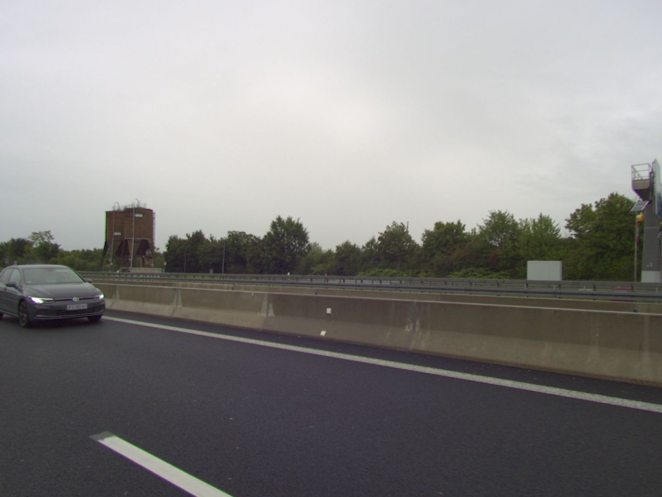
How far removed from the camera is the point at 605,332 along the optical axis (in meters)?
5.83

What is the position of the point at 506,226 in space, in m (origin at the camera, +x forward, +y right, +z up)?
(72.37, 27.04, 3.30)

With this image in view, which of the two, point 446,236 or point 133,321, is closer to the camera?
point 133,321

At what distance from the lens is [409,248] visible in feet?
197

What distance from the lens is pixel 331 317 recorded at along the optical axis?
8585mm

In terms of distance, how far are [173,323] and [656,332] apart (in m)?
9.69

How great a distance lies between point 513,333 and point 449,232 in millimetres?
76489

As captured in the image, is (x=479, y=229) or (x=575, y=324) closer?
(x=575, y=324)

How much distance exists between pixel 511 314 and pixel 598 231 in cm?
6027

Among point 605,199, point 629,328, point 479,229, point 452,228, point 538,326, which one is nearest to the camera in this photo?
point 629,328

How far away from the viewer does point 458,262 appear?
7641 cm

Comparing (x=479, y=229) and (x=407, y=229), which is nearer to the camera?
(x=407, y=229)

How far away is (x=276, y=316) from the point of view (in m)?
9.47

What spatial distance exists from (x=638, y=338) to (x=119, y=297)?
1312 cm

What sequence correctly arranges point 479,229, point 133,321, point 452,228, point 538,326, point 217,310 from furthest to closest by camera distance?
point 452,228 > point 479,229 > point 133,321 > point 217,310 > point 538,326

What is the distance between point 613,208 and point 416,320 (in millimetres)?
60661

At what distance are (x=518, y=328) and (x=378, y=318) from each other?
2298 millimetres

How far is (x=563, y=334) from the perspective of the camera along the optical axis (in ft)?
20.3

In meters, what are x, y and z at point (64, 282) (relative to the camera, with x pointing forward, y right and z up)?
(12.56, -7.53, -0.93)

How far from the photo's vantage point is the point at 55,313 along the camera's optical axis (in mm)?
11295

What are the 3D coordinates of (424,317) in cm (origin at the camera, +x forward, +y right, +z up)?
(743, 149, -109)

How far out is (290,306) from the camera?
9273 millimetres

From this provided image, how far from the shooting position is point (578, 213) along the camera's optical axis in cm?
6402
